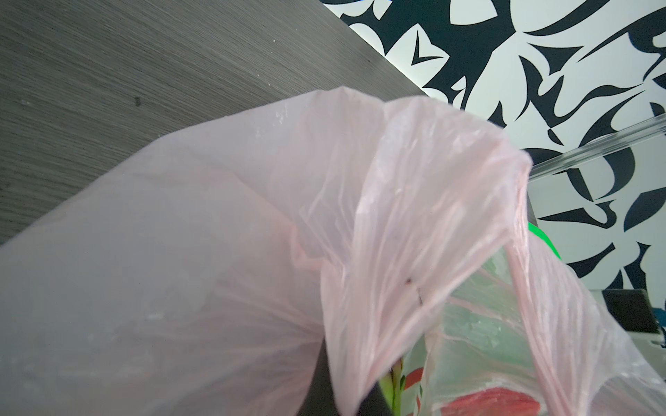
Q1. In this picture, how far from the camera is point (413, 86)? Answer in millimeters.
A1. About 514 mm.

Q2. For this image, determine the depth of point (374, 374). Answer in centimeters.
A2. The depth is 6.9 cm.

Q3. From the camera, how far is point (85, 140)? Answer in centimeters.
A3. It's 16.7 cm away.

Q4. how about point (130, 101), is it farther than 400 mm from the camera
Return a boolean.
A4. False

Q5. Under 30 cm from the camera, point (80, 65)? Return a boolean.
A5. True

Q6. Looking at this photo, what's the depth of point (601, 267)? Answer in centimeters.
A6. Looks like 61.4 cm.

